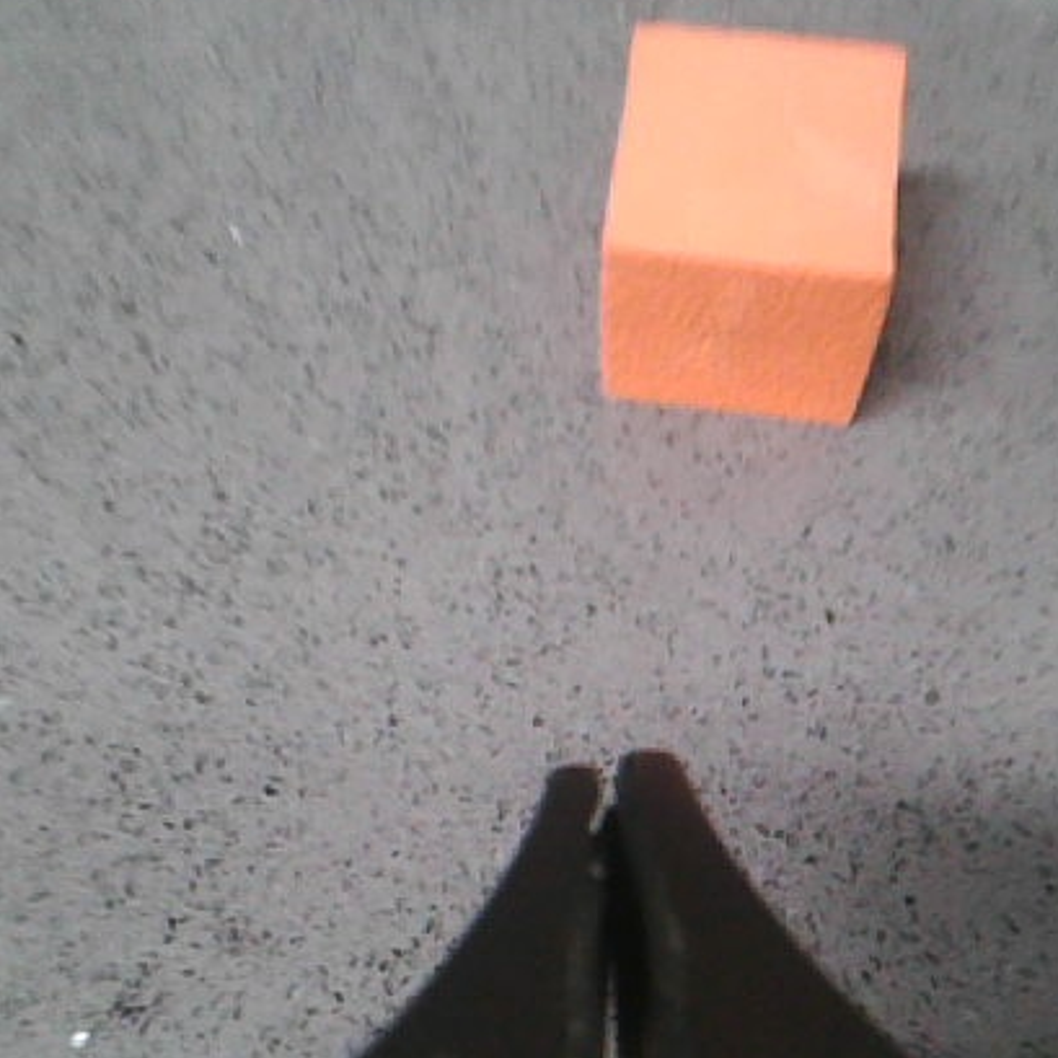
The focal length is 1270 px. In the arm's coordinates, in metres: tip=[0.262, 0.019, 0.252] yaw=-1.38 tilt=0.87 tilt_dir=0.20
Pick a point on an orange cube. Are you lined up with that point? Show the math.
Orange cube: pixel (748, 241)
Spot straight below the gripper: (645, 1052)
Offset right in the picture ≈ 0.023 m
Offset up in the picture ≈ 0.140 m
Picture right, in the arm's axes = (cos(yaw), sin(yaw)) = (cos(-1.38), sin(-1.38)) = (0.190, -0.982)
Picture up, in the arm's axes = (-sin(yaw), cos(yaw)) = (0.982, 0.190)
Move = offset right × picture right + offset up × picture up = 0.023 × (0.190, -0.982) + 0.140 × (0.982, 0.190) = (0.142, 0.004) m
New position = tip + move = (0.262, 0.019) + (0.142, 0.004) = (0.404, 0.023) m
Distance to move = √(0.142² + 0.004²) = 0.142 m
Lined up (within 0.02 m)? 0.142 ≥ 0.02, so no
